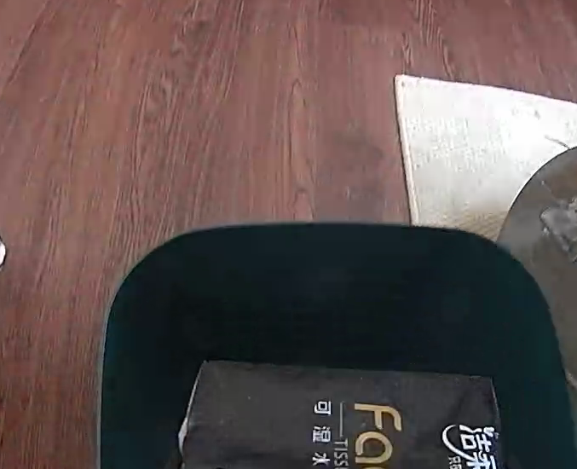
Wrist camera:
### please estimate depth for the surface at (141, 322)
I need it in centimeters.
26.6 cm.

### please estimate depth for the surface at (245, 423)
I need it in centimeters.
10.7 cm.

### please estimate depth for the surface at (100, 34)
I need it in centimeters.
74.3 cm.

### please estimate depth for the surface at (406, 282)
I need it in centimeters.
30.3 cm.

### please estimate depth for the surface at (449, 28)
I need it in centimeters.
76.7 cm.

